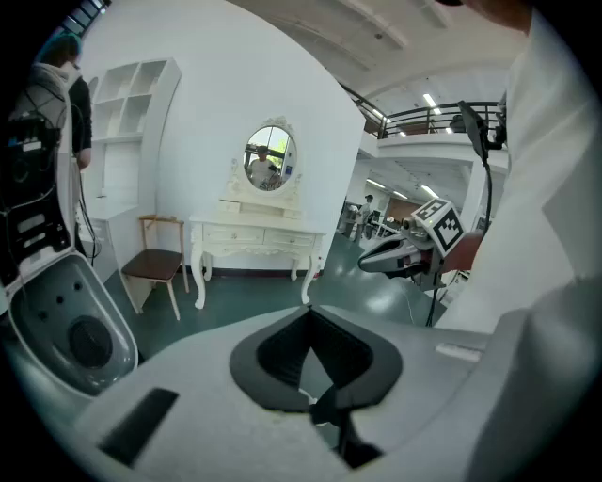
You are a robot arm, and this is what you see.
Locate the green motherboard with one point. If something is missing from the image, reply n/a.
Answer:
n/a
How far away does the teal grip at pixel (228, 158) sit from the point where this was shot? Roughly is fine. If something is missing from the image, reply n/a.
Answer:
n/a
